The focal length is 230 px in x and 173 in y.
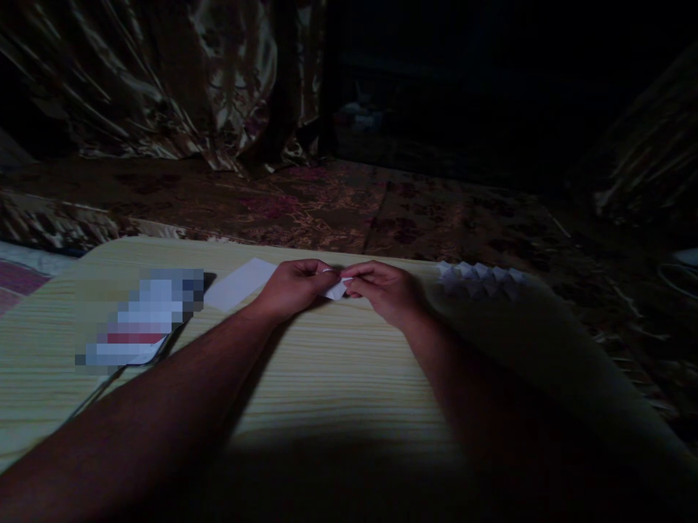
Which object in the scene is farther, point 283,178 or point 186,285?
point 283,178

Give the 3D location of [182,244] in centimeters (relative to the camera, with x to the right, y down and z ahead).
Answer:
(-29.1, -3.9, 39.5)

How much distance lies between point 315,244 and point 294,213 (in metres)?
0.22

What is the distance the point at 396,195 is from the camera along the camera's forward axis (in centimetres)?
106.5

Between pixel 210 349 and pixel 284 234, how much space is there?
0.56 metres

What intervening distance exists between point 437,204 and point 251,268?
0.96 meters

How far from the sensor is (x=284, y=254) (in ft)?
1.36

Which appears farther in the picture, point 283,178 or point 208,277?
point 283,178

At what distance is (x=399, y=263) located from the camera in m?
0.43

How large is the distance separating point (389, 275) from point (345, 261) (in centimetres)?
13.8

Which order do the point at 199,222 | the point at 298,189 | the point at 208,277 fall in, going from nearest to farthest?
1. the point at 208,277
2. the point at 199,222
3. the point at 298,189

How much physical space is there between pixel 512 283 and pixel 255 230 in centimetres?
67.9

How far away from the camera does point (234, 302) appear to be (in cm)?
31.5

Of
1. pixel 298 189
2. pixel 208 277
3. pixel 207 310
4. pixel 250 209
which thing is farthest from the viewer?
pixel 298 189

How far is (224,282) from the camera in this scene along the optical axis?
343mm

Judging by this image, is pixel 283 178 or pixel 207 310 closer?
pixel 207 310

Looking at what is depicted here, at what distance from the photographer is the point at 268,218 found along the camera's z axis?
773 mm

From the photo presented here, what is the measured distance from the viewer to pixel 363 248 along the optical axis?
72.1 centimetres

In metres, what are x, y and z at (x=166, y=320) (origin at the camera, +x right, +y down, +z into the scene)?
(-0.237, 0.101, 0.293)

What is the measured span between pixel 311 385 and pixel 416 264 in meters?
0.30

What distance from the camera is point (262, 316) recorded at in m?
0.24

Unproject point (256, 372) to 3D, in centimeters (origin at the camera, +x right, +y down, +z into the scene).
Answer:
(-10.1, 16.1, 24.7)

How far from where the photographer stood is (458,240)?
0.83 m
